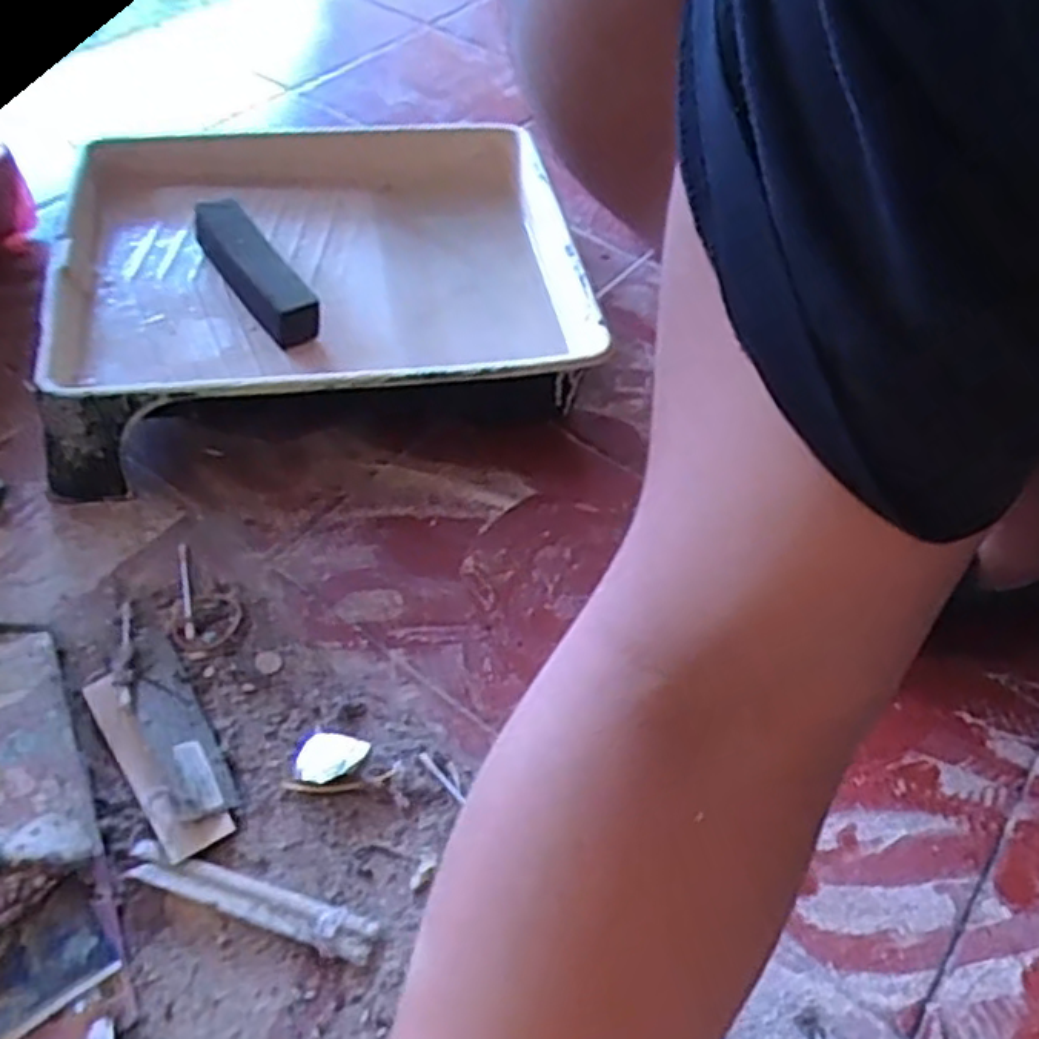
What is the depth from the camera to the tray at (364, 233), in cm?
64.7
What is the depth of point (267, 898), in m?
0.418
